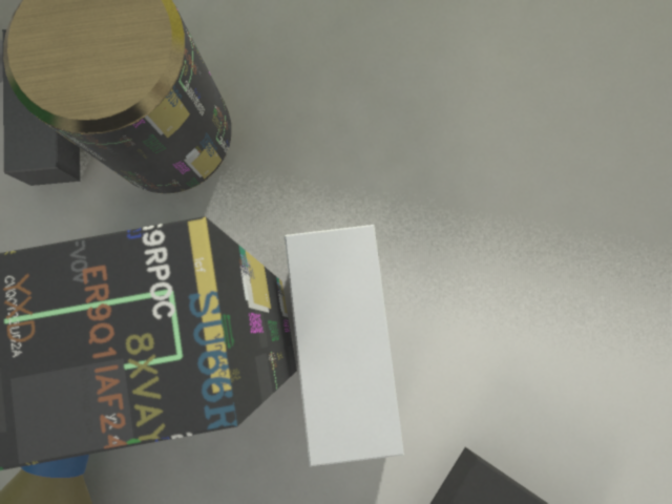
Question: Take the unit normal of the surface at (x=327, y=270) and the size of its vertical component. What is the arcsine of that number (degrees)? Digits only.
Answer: 90

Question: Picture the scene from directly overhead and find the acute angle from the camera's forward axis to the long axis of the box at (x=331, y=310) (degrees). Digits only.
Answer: 4

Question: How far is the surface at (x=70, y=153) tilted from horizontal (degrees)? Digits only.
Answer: 90

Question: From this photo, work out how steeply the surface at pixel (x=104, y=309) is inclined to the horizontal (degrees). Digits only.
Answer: 0

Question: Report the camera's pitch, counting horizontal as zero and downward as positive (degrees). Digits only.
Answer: 82

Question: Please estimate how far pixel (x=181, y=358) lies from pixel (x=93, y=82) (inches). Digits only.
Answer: 6

